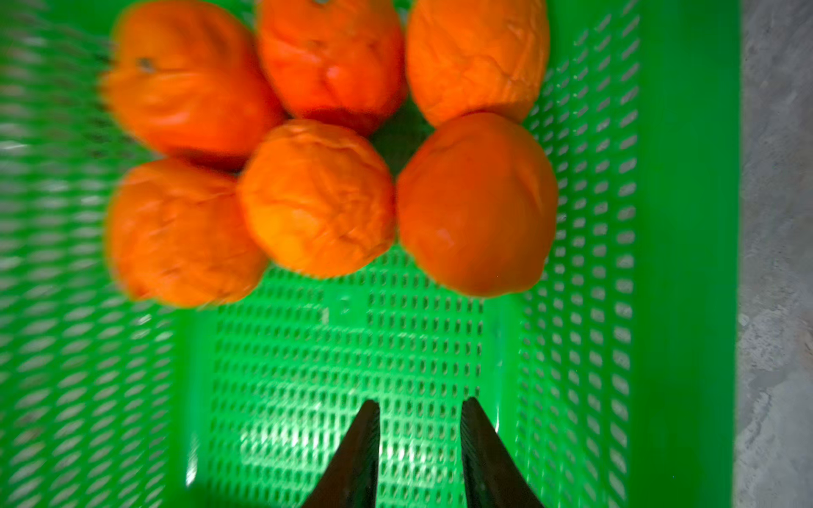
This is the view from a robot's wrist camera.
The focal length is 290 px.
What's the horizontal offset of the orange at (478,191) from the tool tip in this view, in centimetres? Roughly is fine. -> Just about 2 centimetres to the right.
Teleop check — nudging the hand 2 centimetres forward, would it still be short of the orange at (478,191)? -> yes
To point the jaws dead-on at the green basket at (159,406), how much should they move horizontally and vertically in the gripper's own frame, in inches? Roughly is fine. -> The gripper should go 6 inches to the left and 3 inches down.
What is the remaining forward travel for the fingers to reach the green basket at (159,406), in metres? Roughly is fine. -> Estimated 0.05 metres.
